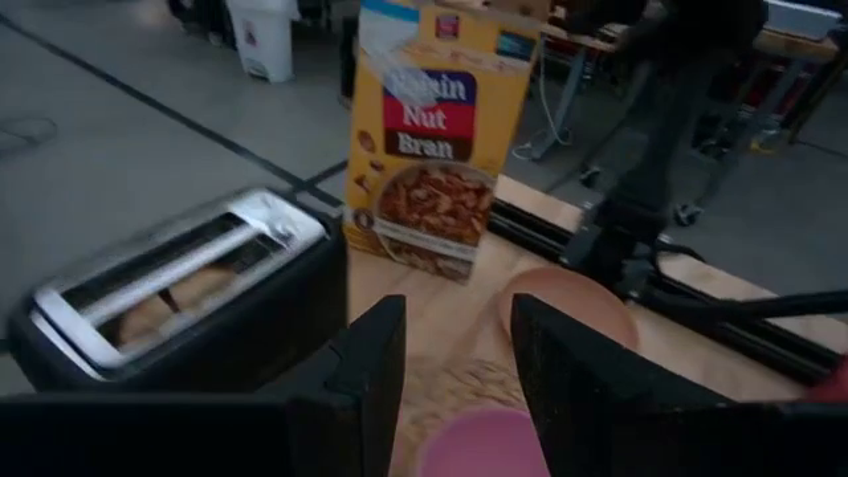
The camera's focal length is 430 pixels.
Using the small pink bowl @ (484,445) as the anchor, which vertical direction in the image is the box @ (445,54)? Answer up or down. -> up
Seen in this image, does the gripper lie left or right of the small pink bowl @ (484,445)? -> left
